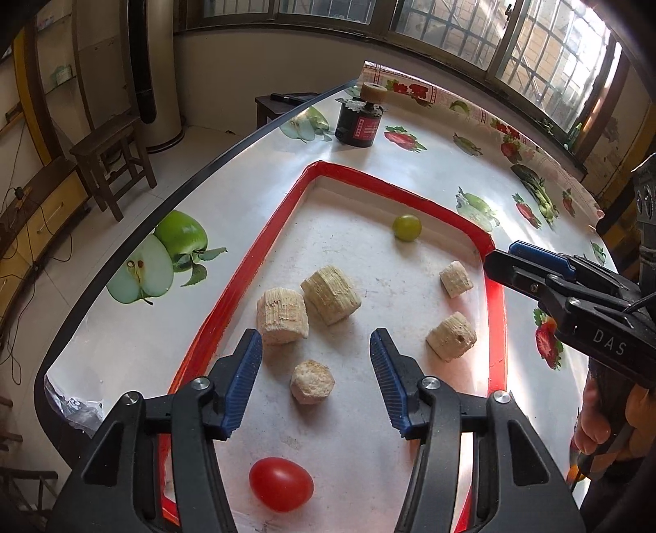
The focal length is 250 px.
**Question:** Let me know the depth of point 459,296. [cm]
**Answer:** ~20.5 centimeters.

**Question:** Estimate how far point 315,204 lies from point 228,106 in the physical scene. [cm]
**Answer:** ~172.9 centimeters.

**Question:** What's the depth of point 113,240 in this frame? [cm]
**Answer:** ~101.9 centimeters.

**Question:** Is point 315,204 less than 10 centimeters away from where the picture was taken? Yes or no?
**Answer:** No.

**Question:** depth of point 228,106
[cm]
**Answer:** ~144.0 centimeters.

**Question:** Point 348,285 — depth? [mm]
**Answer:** ~163 millimeters.

